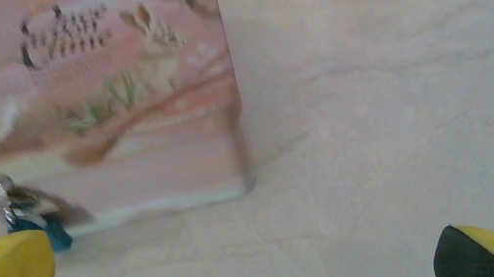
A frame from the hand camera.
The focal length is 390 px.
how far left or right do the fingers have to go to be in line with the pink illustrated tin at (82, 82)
left 8.2cm
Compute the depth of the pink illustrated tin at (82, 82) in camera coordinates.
19.6cm
